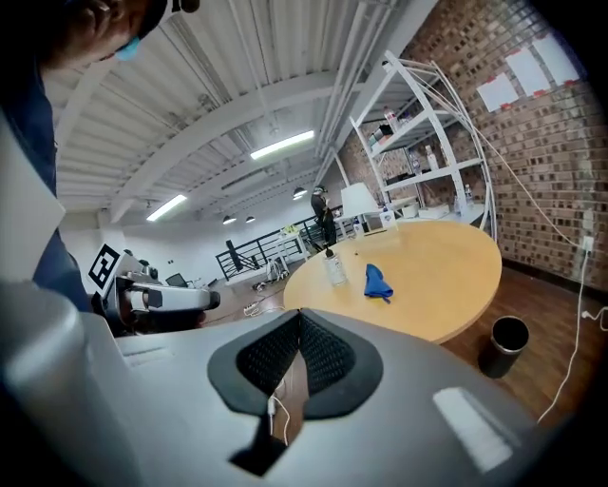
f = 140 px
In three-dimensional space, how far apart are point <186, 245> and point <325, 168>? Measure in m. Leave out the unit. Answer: 5.03
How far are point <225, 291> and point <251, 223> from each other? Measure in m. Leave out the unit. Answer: 2.40
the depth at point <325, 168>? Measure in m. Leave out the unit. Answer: 4.37
